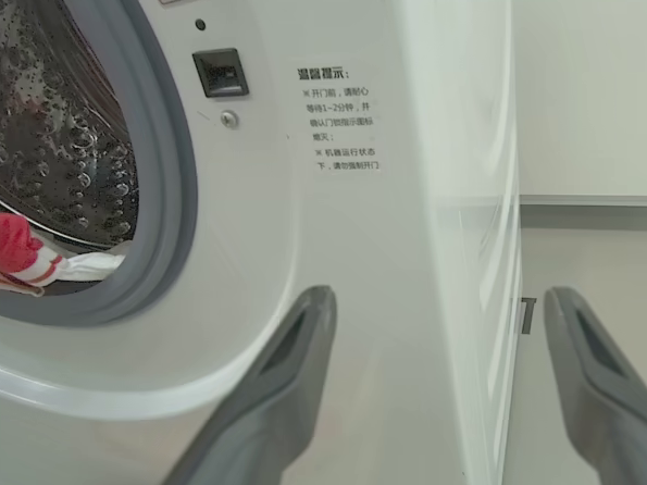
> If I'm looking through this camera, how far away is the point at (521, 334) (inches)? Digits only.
27.1
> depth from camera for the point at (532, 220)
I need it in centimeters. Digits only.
91.1
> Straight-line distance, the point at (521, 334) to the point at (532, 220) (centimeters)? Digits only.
29.6
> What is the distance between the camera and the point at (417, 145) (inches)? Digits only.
8.8
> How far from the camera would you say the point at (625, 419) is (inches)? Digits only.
2.8
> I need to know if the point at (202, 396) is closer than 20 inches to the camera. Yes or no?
yes
